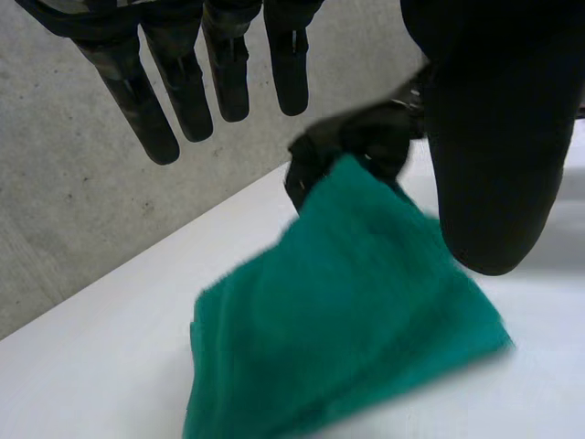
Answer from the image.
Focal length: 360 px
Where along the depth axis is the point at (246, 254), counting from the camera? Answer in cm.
52.0 centimetres.
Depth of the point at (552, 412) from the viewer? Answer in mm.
196 millimetres.
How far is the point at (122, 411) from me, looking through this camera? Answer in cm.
31.3 centimetres.
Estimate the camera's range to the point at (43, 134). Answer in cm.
58.1 centimetres.
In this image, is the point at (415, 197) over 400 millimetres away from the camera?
Yep.
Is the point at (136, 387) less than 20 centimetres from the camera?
Nope.
